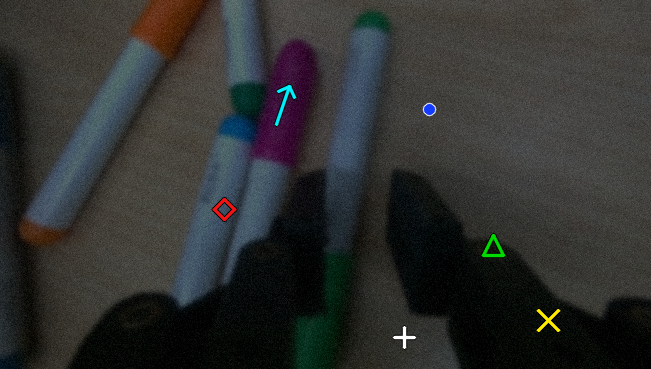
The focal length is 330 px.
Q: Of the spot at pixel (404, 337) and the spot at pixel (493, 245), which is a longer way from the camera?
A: The spot at pixel (404, 337)
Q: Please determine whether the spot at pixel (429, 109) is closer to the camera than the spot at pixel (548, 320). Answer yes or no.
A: No
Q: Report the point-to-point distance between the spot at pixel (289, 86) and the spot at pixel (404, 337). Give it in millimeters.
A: ~99 mm
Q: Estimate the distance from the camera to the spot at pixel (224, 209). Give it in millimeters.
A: ~119 mm
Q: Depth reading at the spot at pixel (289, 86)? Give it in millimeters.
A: ~120 mm
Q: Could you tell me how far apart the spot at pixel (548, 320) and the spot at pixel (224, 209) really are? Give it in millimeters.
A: ~98 mm
